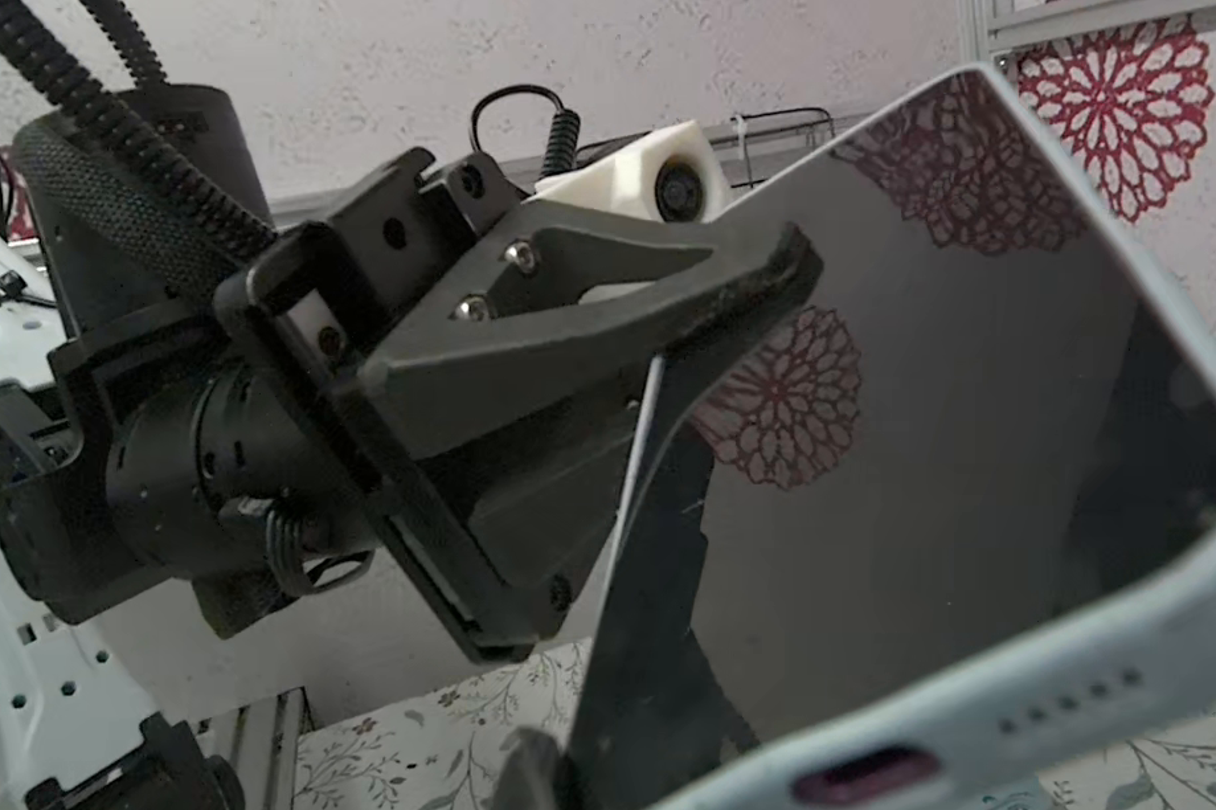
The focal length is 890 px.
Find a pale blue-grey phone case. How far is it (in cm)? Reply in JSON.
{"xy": [1117, 673], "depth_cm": 6.6}
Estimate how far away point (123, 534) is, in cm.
24.1
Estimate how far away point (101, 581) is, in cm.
25.9
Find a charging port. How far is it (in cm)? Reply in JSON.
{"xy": [872, 778], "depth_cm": 7.3}
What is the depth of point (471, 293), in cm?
17.8
